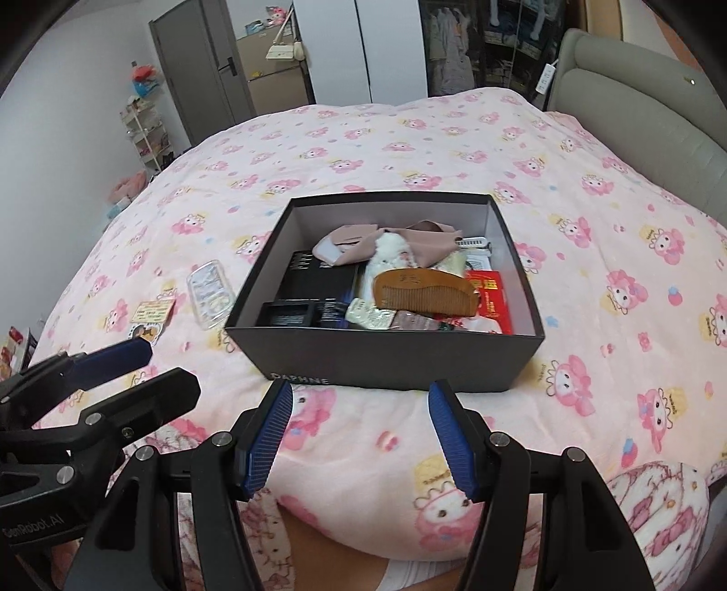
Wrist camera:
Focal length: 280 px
Q: Tell me how far into the scene the box @ x=386, y=359 sits, measured from the camera. Answer in a sentence.
A: I'd estimate 25.4 cm.
Q: Distance of the spot at pixel x=436, y=202 from the lens? Tell me briefly.
A: Roughly 37.1 cm from the viewpoint.
Q: closer to camera: the spot at pixel x=362, y=277 or the spot at pixel x=487, y=154? Tell me briefly.
A: The spot at pixel x=362, y=277.
